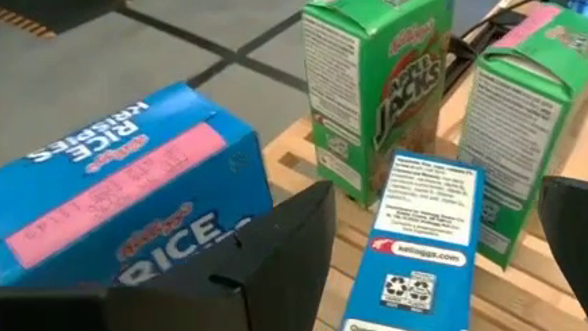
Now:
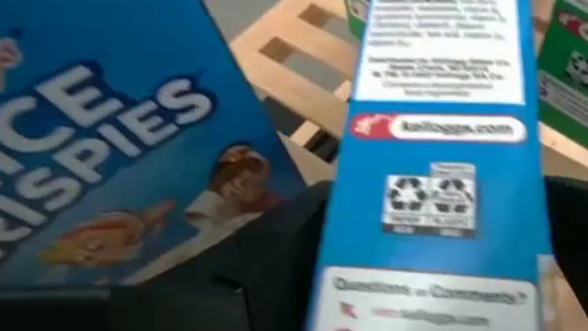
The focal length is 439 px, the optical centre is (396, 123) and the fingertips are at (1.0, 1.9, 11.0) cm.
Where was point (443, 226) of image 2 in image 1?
[412, 306]
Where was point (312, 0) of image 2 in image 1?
[289, 149]
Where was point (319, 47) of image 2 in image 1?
[292, 183]
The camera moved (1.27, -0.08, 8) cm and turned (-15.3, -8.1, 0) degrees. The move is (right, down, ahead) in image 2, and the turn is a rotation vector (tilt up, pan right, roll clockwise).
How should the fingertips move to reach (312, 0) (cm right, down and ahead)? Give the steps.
Match in image 1: (289, 149)
Lens distortion: small
Corrected for the turn = (289, 149) rotated by (15.3, 8.1, 0) degrees = (352, 31)
Disparity in x = 352 - 312 = 40 px
Pixels from centre = 352 - 396 = -44 px
Depth = (focal length · move right - pixels from centre · move ahead) / disparity = (439 · 1.27 - (-44) · 8) / 40 = (557.53 - (-352)) / 40 = 909.53 / 40 = 22.7 cm
Right of the camera = (x - centre x) · depth / focal length = (312 - 396) · 22.7 / 439 = -4.3 cm
Down from the camera = (y - centre y) · depth / focal length = (0 - 123) · 22.7 / 439 = -6.4 cm
From the fingertips = (right, down, depth) - fingertips = (-4.3, -6.4, 22.7) - (1.0, 1.9, 11.0) = (-5.3, -8.3, 11.7) cm
Between the fingers? no
